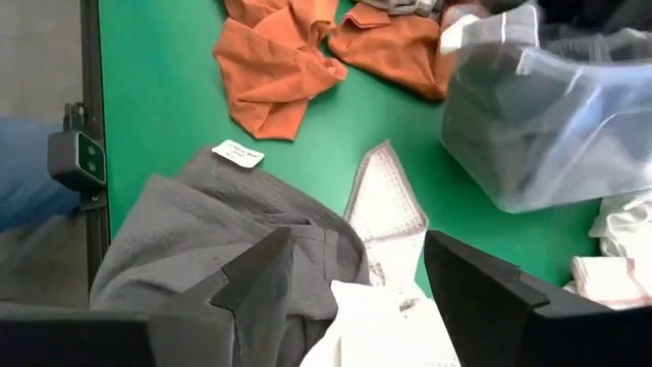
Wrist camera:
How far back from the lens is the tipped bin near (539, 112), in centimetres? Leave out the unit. 24.8
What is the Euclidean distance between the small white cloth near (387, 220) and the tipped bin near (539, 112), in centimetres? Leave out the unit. 17.6
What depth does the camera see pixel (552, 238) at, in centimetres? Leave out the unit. 38.6
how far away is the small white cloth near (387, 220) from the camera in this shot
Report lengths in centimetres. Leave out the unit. 36.2
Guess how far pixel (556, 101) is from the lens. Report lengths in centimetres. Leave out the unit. 23.6
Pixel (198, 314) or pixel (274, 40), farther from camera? pixel (274, 40)
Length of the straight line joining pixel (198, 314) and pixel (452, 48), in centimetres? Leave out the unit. 30.2
